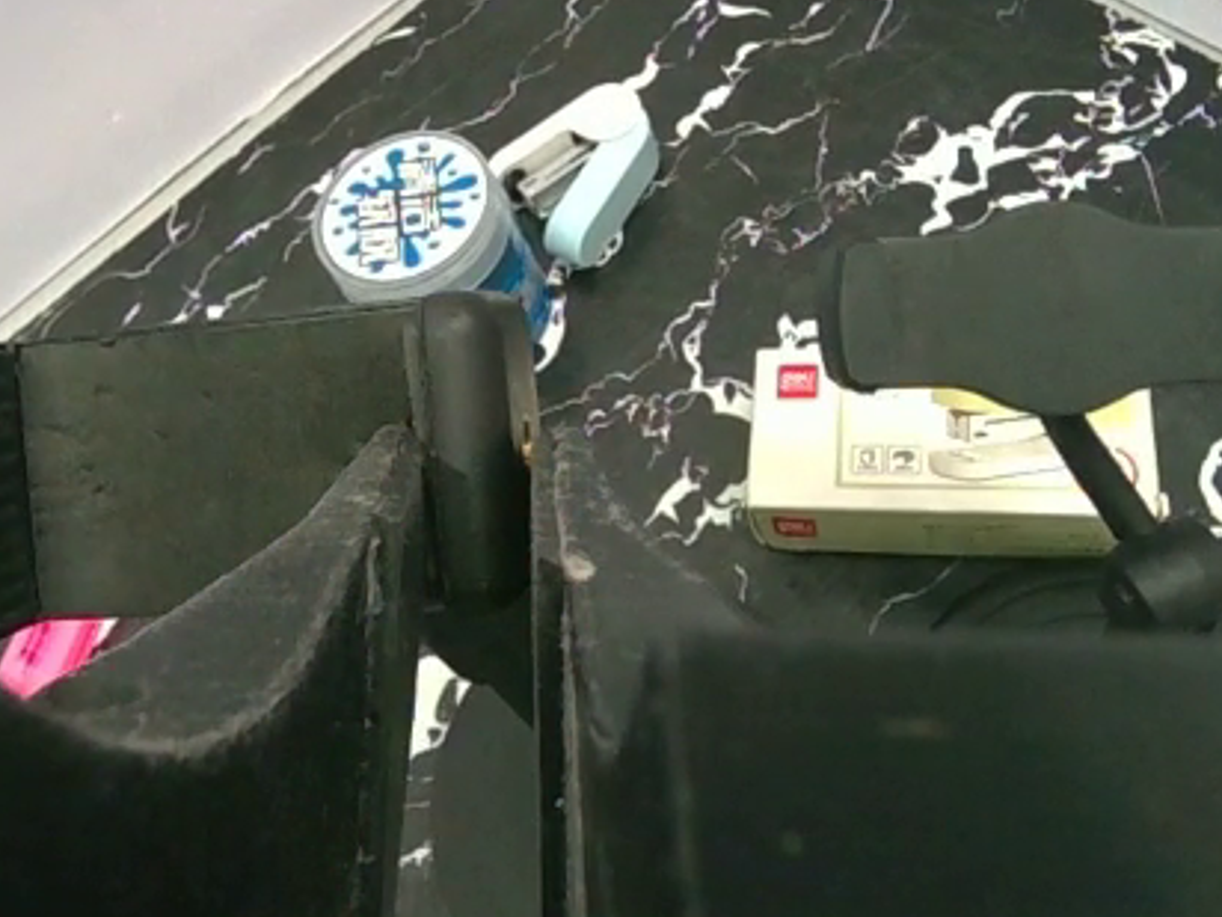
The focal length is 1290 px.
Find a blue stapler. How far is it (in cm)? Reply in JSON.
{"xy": [573, 170], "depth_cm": 48.0}
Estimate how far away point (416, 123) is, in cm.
54.4
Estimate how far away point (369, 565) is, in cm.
10.0
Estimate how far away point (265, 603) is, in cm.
9.1
